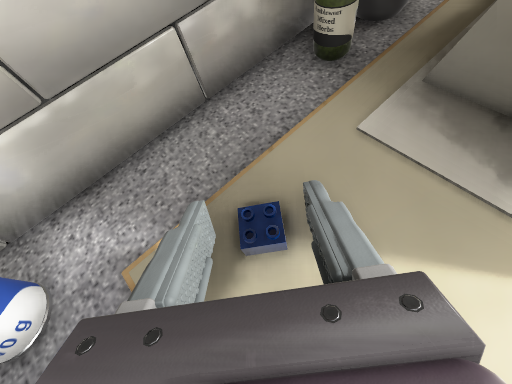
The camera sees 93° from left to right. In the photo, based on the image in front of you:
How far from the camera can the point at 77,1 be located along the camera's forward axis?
6.62 inches

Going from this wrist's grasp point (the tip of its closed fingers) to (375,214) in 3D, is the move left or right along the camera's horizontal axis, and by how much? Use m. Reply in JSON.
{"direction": "right", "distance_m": 0.089}

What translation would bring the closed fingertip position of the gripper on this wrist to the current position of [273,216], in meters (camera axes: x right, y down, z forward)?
(0.012, 0.006, 0.020)

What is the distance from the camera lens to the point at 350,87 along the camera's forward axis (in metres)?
0.248

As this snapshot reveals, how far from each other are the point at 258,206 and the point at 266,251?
33 millimetres

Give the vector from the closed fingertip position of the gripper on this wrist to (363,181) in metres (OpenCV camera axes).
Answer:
(0.086, -0.020, 0.043)

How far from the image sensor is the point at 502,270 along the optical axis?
15.2 cm

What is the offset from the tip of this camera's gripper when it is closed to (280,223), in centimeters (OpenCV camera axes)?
(1.7, 1.1, 1.8)

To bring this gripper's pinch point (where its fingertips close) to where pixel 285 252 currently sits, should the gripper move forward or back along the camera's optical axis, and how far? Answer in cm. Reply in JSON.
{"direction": "forward", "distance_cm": 2.7}

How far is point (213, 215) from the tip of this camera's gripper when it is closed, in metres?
0.064

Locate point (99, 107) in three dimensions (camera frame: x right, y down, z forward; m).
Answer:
(-0.140, -0.076, 0.218)

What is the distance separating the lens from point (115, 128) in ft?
0.783

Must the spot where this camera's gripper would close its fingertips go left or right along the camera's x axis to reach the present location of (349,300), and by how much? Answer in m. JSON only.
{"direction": "right", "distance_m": 0.022}

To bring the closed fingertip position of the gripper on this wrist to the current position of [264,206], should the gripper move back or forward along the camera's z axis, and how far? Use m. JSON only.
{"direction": "forward", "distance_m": 0.022}

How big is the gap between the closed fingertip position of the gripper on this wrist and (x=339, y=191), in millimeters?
80

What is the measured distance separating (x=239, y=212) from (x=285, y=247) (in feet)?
0.138

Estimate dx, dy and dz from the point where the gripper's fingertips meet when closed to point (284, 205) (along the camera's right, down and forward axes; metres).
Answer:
(0.023, -0.001, 0.045)

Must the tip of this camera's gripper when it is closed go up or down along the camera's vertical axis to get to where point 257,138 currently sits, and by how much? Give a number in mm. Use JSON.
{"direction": "up", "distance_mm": 67}

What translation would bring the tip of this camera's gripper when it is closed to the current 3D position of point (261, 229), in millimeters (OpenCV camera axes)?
(3, 15, 18)

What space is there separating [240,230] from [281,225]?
0.096 feet
